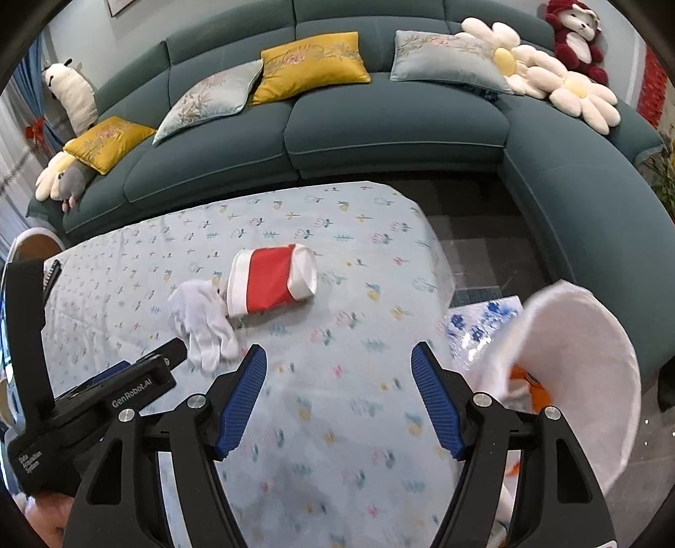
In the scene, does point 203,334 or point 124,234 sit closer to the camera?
point 203,334

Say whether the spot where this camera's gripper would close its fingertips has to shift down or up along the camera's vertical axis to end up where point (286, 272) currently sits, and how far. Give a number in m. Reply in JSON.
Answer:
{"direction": "up", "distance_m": 0.047}

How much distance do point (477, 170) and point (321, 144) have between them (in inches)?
20.76

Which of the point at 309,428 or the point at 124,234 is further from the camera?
the point at 124,234

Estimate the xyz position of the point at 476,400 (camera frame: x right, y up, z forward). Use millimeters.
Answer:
(45, -38, 71)

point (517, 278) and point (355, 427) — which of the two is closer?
point (355, 427)

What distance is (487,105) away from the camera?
23.77 inches

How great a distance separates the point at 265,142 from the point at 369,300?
25.55 inches

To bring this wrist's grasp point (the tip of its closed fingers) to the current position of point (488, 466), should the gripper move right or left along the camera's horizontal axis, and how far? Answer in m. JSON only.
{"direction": "right", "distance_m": 0.037}

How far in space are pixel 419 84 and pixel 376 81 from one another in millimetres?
144

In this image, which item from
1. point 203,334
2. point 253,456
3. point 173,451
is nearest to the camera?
point 173,451

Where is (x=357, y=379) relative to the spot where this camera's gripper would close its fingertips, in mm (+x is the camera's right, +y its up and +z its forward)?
(15, -50, 95)

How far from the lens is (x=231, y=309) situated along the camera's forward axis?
0.241 metres

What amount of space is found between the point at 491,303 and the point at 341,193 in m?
0.383

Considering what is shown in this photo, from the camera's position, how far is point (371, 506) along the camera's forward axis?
0.159m

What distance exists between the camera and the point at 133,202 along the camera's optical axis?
0.764 metres

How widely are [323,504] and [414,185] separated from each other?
3.464ft

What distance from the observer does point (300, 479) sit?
0.180m

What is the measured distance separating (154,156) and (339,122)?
0.710 metres

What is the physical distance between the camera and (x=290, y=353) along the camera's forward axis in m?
0.244

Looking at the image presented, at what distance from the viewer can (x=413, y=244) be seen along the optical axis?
0.963 ft

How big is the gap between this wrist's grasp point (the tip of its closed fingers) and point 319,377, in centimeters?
11.3

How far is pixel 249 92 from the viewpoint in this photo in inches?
29.72

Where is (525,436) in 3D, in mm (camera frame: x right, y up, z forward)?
(61, -50, 58)

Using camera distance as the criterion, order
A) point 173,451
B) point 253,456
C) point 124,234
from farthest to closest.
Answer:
point 124,234 → point 253,456 → point 173,451

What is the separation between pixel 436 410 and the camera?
0.270ft

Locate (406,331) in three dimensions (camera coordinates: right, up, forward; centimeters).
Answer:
(6.4, -4.5, 24.1)
